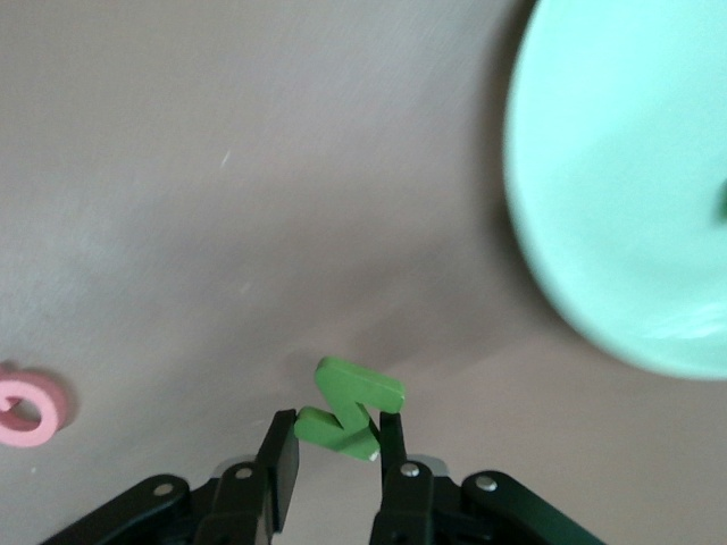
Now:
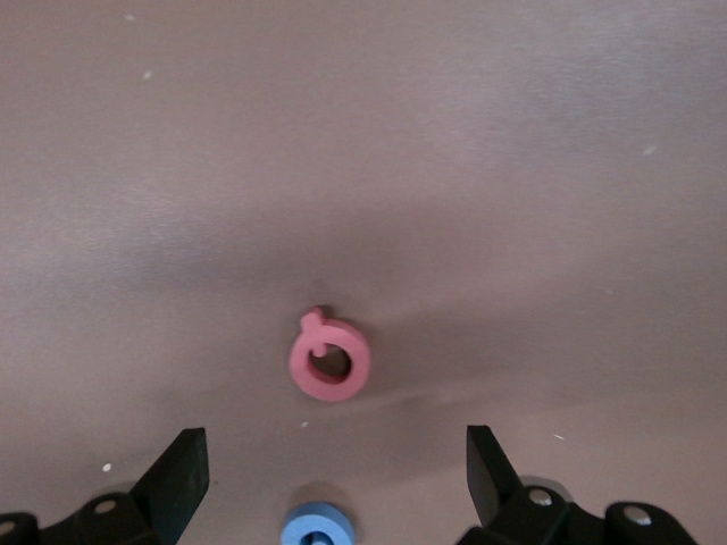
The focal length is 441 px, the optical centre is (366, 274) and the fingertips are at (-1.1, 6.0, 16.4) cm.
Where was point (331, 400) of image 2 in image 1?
[32, 445]
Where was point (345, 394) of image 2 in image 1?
[43, 437]
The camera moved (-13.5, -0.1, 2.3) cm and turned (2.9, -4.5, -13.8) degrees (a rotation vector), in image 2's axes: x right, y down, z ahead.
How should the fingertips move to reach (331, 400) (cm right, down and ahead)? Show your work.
Match in image 1: (32, 445)
Lens distortion: small
Corrected for the turn = (32, 445) rotated by (-2.9, 4.5, 13.8) degrees = (47, 382)
Parallax in x = 47 - 331 = -284 px
Pixels from centre = 47 - 366 = -319 px
Depth = (focal length * move right - pixels from centre * move ahead) / parallax = (441 * (-13.5) - (-319) * 2.3) / (-284) = (-5953.5 - (-733.7)) / (-284) = -5219.8 / (-284) = 18.4 cm
Right of the camera = (x - centre x) * depth / focal length = (331 - 366) * 18.4 / 441 = -1.5 cm
Down from the camera = (y - centre y) * depth / focal length = (400 - 274) * 18.4 / 441 = 5.3 cm
From the fingertips = (right, down, depth) - fingertips = (-1.5, 5.3, 18.4) - (-1.1, 6.0, 16.4) = (-0.4, -0.7, 2.0) cm
Is that point where the fingertips would close? no
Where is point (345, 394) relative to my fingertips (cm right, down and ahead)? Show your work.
Match in image 1: (43, 437)
Lens distortion: small
Corrected for the turn = (43, 437) rotated by (-2.9, 4.5, 13.8) degrees = (59, 378)
Parallax in x = 59 - 345 = -286 px
Pixels from centre = 59 - 366 = -307 px
Depth = (focal length * move right - pixels from centre * move ahead) / parallax = (441 * (-13.5) - (-307) * 2.3) / (-286) = (-5953.5 - (-706.1)) / (-286) = -5247.4 / (-286) = 18.3 cm
Right of the camera = (x - centre x) * depth / focal length = (345 - 366) * 18.3 / 441 = -0.9 cm
Down from the camera = (y - centre y) * depth / focal length = (394 - 274) * 18.3 / 441 = 5.0 cm
From the fingertips = (right, down, depth) - fingertips = (-0.9, 5.0, 18.3) - (-1.1, 6.0, 16.4) = (0.2, -1.0, 1.9) cm
Is that point where the fingertips would close? no
